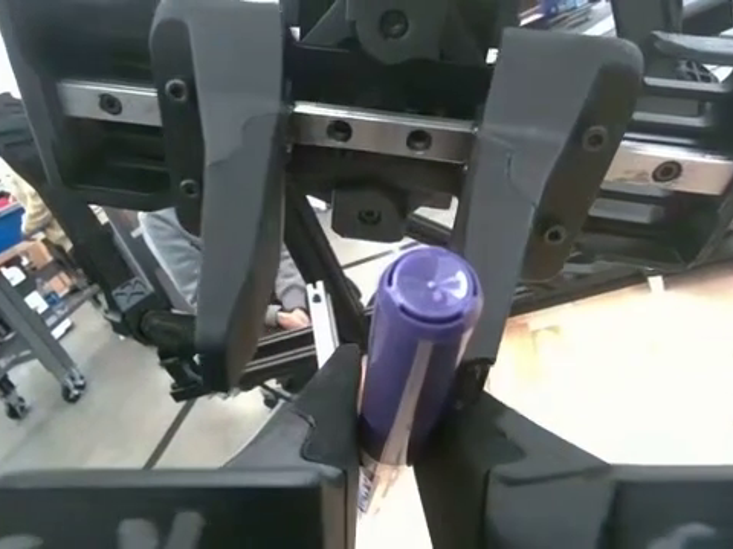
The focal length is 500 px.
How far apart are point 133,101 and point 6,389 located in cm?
395.4

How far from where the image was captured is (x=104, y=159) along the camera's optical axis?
14.5cm

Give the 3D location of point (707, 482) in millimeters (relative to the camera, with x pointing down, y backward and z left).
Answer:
(15, -37, -25)

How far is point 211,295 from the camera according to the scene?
71 millimetres

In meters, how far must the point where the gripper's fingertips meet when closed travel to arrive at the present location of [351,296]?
0.453

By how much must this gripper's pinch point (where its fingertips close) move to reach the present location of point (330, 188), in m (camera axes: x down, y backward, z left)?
(-0.044, -0.036, 0.014)

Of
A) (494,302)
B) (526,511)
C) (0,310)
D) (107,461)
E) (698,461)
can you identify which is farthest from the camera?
(0,310)

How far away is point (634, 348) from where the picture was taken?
0.427 meters

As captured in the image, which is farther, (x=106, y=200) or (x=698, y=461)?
(x=698, y=461)

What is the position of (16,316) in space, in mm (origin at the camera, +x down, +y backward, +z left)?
(273, -3042, 2276)

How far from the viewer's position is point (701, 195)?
13.5cm

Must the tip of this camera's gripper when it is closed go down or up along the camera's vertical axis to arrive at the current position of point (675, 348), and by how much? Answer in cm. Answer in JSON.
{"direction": "down", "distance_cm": 4.0}

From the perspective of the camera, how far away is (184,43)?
10.2cm

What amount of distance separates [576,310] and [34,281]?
3.885 metres

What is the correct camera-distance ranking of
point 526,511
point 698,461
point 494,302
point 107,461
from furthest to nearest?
point 107,461 → point 698,461 → point 494,302 → point 526,511

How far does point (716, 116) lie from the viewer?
0.425ft

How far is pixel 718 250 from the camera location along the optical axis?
0.466 meters

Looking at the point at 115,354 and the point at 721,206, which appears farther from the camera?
the point at 115,354

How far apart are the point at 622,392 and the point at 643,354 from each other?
4.7 centimetres

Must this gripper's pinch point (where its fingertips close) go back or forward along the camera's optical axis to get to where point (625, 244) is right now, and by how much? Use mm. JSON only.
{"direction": "forward", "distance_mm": 37}

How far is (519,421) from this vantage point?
0.236 feet

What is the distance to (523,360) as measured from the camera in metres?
0.469

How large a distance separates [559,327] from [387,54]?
1.389 feet

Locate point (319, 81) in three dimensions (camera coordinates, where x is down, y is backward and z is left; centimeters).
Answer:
(-4.9, -12.5, 1.2)

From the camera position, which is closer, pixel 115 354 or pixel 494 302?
pixel 494 302

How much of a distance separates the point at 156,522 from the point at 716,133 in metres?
0.150

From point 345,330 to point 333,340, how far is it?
1.68 inches
